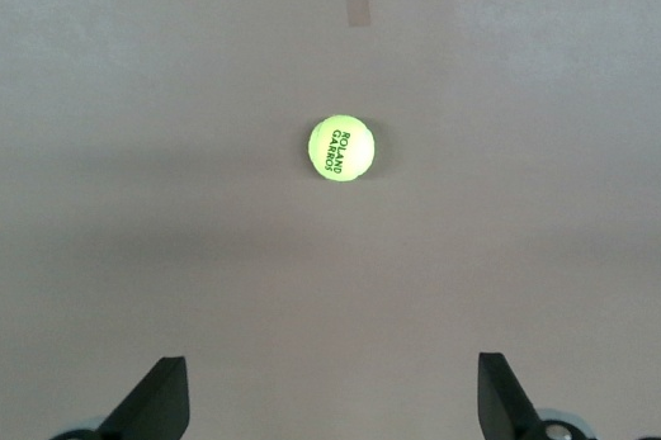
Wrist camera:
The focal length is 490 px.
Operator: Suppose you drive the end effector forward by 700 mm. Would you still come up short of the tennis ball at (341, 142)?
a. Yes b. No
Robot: b
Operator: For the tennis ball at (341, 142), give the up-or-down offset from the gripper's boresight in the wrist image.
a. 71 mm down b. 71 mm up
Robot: b
